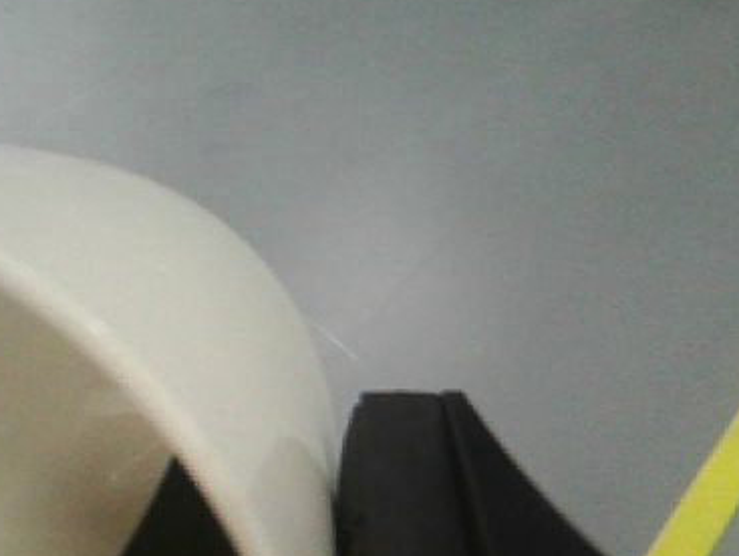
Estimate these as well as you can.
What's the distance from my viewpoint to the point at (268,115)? 1745 mm from the camera.
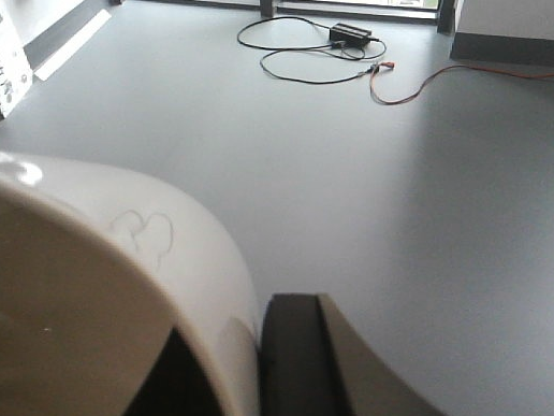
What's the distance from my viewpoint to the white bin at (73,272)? 153 mm from the camera.
